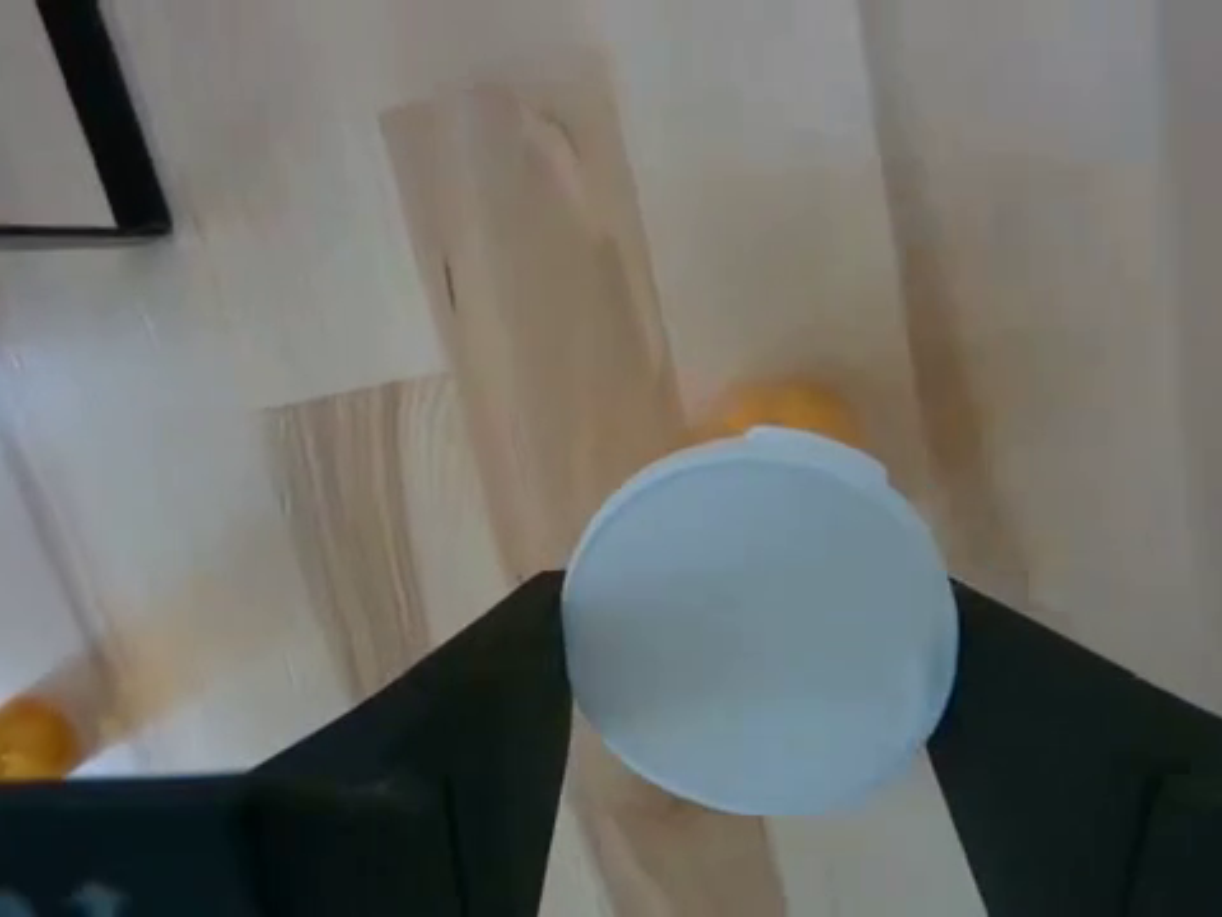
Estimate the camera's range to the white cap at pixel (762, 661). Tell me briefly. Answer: Estimated at 9.3 cm.
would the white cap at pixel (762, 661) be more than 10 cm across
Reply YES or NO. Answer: NO.
